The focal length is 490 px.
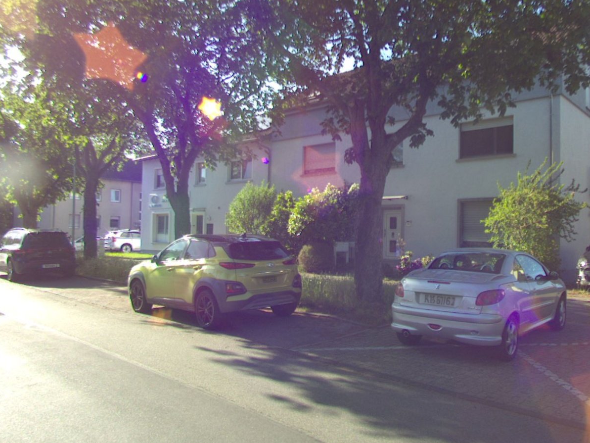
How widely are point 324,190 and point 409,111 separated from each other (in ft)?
36.1

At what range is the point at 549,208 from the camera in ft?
44.6

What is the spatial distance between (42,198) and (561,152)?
24.6m

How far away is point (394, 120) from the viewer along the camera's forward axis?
991cm

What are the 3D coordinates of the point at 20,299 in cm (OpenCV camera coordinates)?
(-639, 177, 1248)

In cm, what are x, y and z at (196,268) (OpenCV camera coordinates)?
(-165, 78, 869)

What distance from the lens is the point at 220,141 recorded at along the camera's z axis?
55.9 ft

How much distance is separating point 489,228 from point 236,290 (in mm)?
11549

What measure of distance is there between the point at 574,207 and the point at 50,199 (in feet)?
81.1

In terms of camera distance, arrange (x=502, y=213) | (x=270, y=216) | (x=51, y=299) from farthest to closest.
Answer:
(x=270, y=216), (x=502, y=213), (x=51, y=299)

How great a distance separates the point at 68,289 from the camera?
14.7 metres

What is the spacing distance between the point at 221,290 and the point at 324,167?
1497cm

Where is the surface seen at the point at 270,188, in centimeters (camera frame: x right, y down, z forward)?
(-114, -157, 2483)

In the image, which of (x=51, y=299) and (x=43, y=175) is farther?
(x=43, y=175)

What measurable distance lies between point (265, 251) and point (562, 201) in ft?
32.9

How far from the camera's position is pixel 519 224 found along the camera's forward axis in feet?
46.9

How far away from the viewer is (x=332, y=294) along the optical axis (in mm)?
9653

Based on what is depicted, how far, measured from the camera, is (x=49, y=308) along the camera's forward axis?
431 inches

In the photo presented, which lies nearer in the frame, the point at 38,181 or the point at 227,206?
the point at 38,181

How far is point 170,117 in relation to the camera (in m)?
16.8

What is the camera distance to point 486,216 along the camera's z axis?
16.8 metres

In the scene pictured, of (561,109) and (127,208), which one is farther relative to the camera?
(127,208)

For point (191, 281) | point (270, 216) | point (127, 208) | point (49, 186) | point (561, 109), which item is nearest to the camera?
point (191, 281)
